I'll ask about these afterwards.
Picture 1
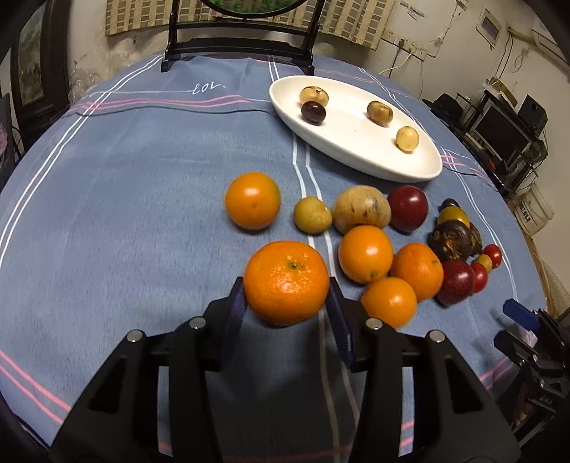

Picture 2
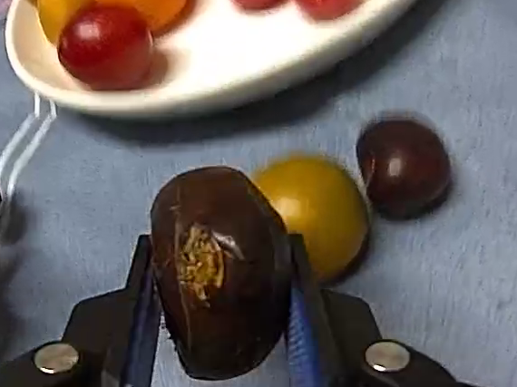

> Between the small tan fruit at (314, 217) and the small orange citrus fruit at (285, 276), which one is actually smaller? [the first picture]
the small tan fruit
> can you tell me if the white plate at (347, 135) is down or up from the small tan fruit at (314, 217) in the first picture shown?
up
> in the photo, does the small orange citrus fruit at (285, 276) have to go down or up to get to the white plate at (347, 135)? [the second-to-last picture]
up
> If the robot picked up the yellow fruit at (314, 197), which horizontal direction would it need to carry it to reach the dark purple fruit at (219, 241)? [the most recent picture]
left
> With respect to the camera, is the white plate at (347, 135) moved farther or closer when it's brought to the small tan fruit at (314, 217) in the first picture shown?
closer
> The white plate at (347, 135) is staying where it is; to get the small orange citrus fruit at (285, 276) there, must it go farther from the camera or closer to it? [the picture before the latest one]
farther
